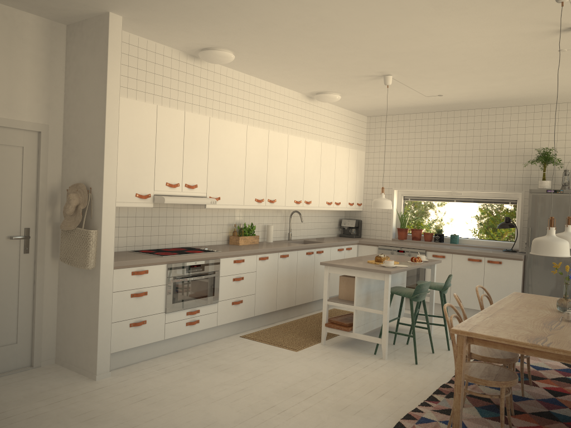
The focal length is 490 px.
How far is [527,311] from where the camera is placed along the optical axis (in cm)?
362

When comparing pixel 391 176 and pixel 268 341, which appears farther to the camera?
pixel 391 176

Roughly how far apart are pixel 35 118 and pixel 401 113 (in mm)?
5319

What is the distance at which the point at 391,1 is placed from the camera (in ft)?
11.2

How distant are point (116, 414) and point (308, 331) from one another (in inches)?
105

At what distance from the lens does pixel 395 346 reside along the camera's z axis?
522 centimetres

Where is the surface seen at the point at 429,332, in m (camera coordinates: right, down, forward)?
(1.46, 1.24, 5.00)

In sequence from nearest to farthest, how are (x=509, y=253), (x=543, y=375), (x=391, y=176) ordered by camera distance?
(x=543, y=375) → (x=509, y=253) → (x=391, y=176)

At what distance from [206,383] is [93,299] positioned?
1126mm

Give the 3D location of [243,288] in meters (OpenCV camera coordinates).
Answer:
(-0.46, 0.86, 5.38)

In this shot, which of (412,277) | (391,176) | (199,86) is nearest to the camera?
(199,86)

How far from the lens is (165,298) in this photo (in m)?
4.51

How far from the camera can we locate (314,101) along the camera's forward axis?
22.2ft

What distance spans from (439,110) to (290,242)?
2.93 meters

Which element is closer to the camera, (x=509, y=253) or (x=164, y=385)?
(x=164, y=385)

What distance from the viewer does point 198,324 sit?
15.9 feet

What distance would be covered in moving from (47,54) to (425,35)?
123 inches

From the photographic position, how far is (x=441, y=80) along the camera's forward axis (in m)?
5.51

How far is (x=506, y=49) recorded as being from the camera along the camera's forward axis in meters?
4.35

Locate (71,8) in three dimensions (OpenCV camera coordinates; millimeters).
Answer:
(-1651, -1558, 3817)

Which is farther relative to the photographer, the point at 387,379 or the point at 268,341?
the point at 268,341

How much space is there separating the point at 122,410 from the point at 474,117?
591cm

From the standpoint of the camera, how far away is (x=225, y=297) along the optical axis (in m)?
5.16
